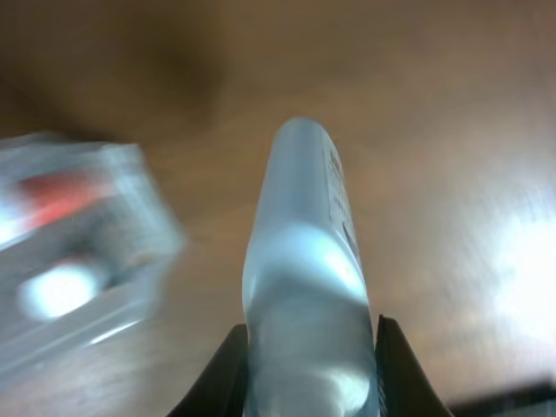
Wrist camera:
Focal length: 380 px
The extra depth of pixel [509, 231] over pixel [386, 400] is 9.2 inches.
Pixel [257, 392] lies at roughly 2.5 inches from the camera.
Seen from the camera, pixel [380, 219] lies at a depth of 12.0 inches.
